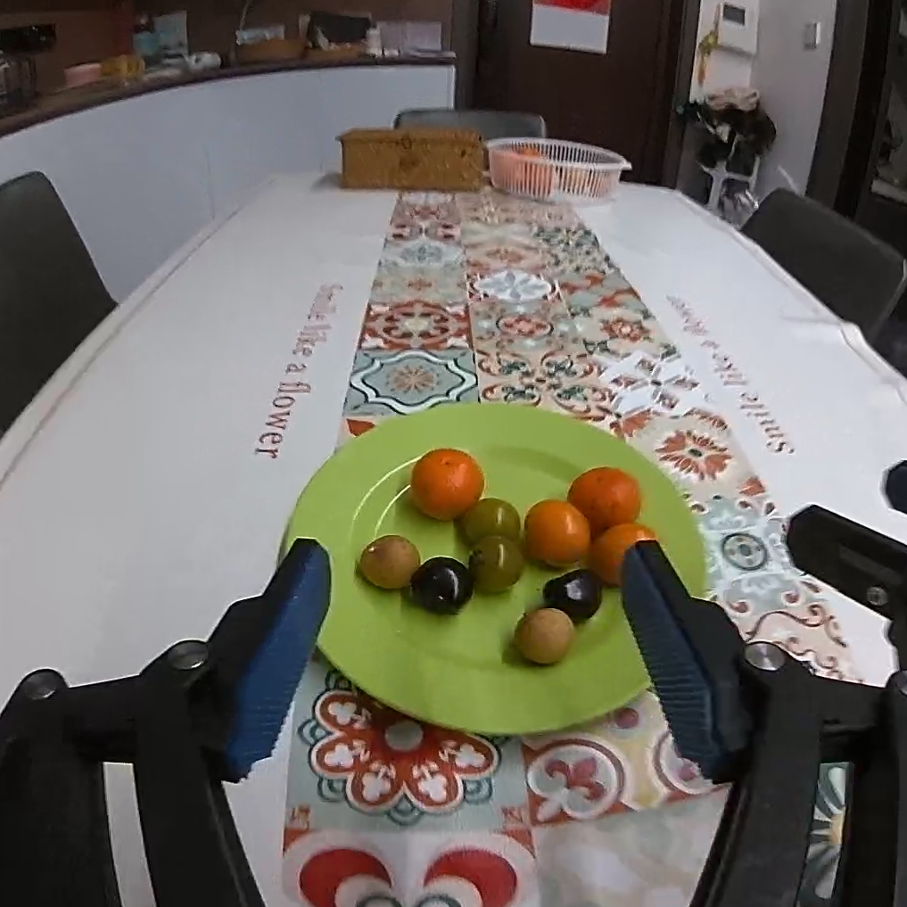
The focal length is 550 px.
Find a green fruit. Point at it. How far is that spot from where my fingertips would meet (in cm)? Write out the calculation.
Where the fingertips would meet: at (474, 550), depth ≈ 13.1 cm
Green fruit: at (498, 560), depth ≈ 25.4 cm
Forward = object depth - fingertip depth = 25.4 - 13.1 = 12.3 cm
Right of the fingertips ≈ 1.2 cm
Down from the fingertips ≈ 3.8 cm
Distance = sqrt(forward^2 + right^2 + down^2) = sqrt(12.3^2 + 1.2^2 + 3.8^2) = 12.9 cm
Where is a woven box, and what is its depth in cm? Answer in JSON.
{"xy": [380, 158], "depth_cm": 86.9}
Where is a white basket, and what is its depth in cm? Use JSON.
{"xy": [543, 170], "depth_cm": 83.5}
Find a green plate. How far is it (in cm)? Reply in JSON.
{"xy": [444, 669], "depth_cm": 21.8}
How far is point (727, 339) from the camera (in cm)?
51.1
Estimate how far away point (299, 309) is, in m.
0.509
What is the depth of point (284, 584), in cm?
10.3
